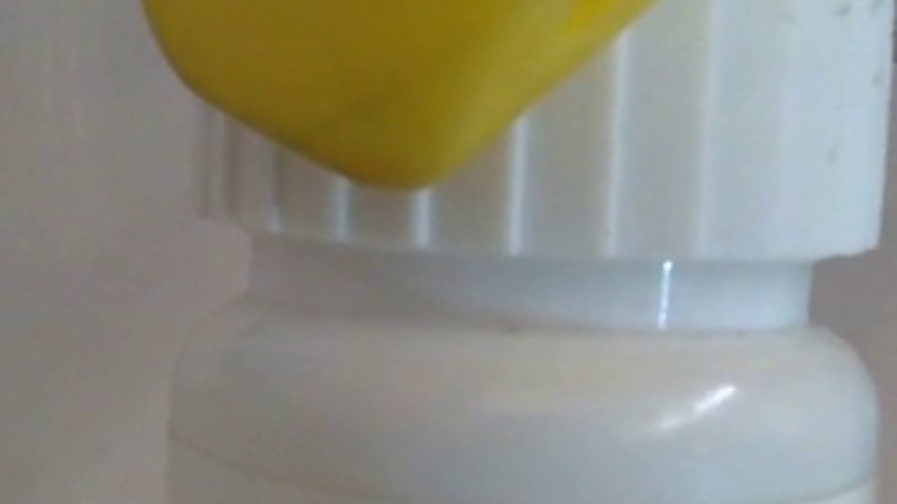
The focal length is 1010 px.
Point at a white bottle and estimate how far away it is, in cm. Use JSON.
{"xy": [525, 446], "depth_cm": 4.8}
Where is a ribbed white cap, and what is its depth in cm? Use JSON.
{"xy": [718, 137], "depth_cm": 5.0}
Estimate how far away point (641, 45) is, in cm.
4.8
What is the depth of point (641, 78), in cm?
4.9
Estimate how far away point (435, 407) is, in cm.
4.9
